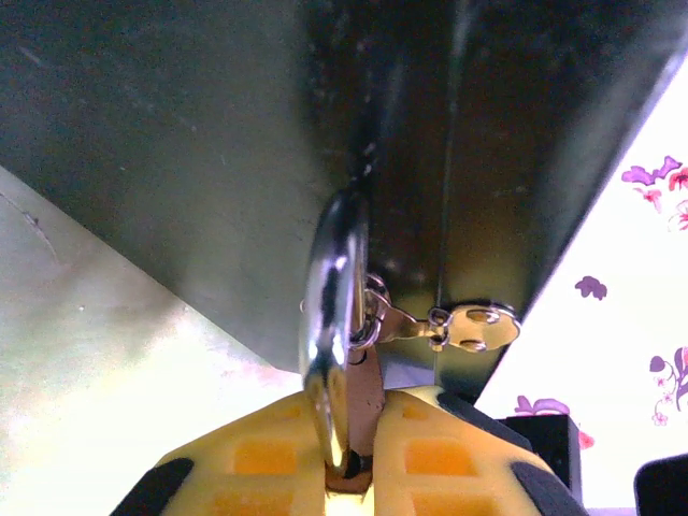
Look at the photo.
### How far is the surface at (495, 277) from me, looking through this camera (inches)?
2.7 in

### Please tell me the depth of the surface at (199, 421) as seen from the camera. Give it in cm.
14.0 cm

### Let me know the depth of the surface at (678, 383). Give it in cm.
57.2 cm

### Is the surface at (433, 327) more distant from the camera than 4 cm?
yes

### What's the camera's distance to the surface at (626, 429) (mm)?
585 mm

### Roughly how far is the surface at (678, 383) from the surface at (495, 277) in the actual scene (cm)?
68.6 cm

